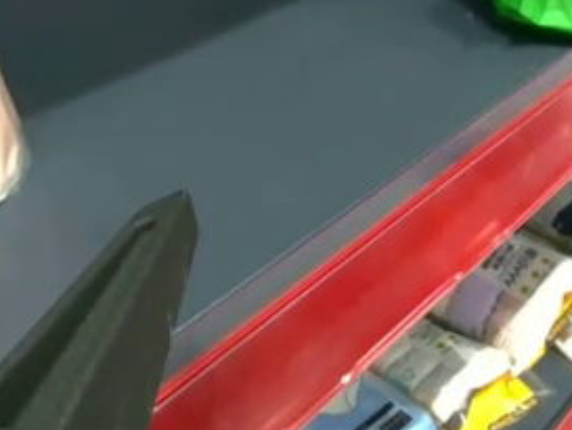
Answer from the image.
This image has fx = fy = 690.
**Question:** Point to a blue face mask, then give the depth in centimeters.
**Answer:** I'd need a view that shows the blue face mask, and this one doesn't.

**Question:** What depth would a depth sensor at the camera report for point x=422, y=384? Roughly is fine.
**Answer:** roughly 61 centimetres

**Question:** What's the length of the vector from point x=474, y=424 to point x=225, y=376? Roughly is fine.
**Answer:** roughly 47 centimetres

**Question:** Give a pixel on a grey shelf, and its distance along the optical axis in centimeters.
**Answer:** x=369, y=93, 29 centimetres

